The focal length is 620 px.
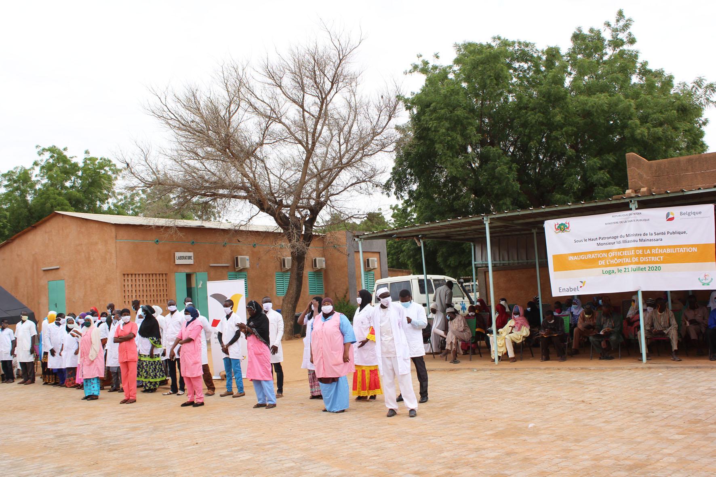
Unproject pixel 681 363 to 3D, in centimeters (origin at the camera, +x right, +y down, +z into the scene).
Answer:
(557, 216, 1065)

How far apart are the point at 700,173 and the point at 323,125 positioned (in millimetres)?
12804

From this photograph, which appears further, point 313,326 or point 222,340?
point 222,340

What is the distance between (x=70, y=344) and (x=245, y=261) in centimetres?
1043

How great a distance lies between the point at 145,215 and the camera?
68.3 ft

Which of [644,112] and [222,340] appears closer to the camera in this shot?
[222,340]

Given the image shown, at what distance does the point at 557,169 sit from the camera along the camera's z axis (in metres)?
22.9

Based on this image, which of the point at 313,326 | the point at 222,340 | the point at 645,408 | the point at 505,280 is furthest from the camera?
the point at 505,280

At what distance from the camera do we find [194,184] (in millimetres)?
21547

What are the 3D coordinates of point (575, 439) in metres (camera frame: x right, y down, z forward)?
(2.24, 2.07, 6.38)

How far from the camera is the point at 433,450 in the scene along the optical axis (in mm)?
6262

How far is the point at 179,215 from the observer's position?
21984 millimetres

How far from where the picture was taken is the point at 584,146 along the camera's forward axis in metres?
22.3

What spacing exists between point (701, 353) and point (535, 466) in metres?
7.81

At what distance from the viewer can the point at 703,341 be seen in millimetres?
12781

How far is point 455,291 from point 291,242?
7.43m

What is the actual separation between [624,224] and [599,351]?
11.5 feet

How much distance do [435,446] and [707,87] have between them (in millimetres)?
23113

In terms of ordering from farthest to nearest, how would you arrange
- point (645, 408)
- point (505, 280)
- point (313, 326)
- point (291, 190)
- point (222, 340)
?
point (291, 190) > point (505, 280) > point (222, 340) > point (313, 326) > point (645, 408)

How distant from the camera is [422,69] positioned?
2584 cm

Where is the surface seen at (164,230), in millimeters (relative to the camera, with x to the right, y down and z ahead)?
(-6755, -268, 21609)

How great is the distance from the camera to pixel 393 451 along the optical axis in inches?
250
